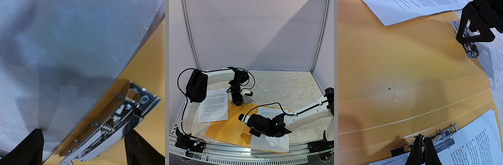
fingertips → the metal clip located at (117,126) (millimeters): 30
